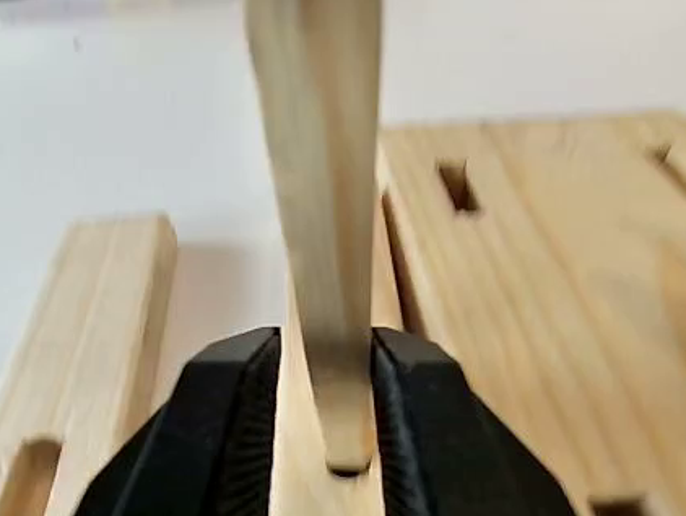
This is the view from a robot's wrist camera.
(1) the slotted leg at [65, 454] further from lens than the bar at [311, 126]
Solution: Yes.
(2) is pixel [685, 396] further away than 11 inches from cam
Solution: No.
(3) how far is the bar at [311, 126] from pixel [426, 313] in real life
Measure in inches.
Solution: I'd say 3.6 inches.
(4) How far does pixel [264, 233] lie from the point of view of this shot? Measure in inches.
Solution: The depth is 8.1 inches.
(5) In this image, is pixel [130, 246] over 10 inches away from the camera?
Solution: No.
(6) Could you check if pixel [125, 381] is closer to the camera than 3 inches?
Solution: No.
